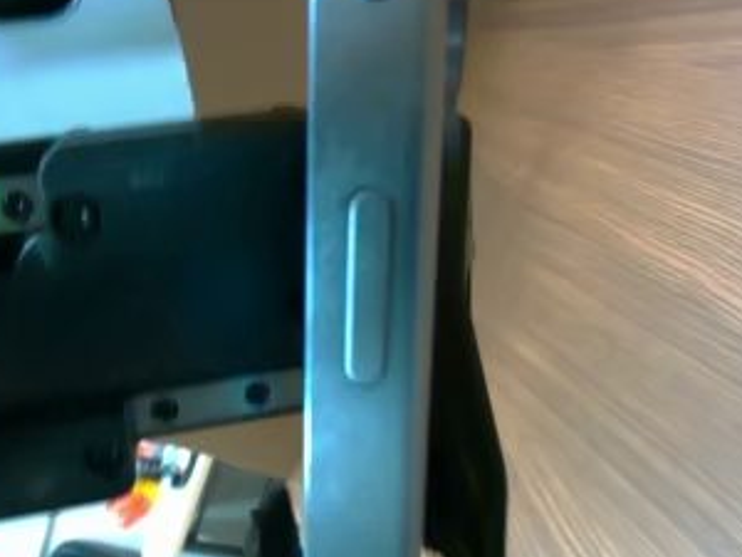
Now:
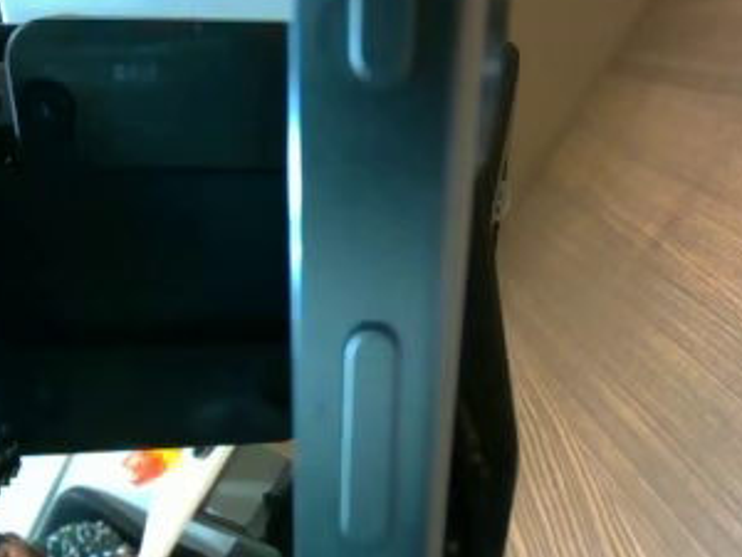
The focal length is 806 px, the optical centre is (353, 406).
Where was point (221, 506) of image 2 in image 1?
[212, 531]
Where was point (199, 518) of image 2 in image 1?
[190, 548]
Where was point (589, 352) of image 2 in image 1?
[489, 302]
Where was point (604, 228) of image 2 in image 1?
[485, 180]
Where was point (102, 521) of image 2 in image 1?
out of view
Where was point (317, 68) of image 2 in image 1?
moved
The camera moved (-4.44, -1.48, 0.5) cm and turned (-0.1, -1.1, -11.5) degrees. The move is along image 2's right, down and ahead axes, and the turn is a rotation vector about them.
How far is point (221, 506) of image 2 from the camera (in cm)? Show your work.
In image 1: (212, 531)
Lens distortion: small
Corrected for the turn = (212, 531) rotated by (0.1, 1.1, 11.5) degrees = (206, 500)
Parallax in x = 206 - 221 = -15 px
Pixels from centre = 206 - 353 = -147 px
Depth = (focal length * move right - pixels from centre * move ahead) / parallax = (806 * (-4.44) - (-147) * 0.5) / (-15) = (-3578.64 - (-73.5)) / (-15) = -3505.14 / (-15) = 233.7 cm
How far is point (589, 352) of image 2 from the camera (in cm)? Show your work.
In image 1: (489, 302)
Lens distortion: small
Corrected for the turn = (489, 302) rotated by (0.1, 1.1, 11.5) degrees = (523, 331)
Parallax in x = 523 - 589 = -66 px
Pixels from centre = 523 - 353 = 170 px
Depth = (focal length * move right - pixels from centre * move ahead) / parallax = (806 * (-4.44) - 170 * 0.5) / (-66) = (-3578.64 - 85) / (-66) = -3663.64 / (-66) = 55.5 cm
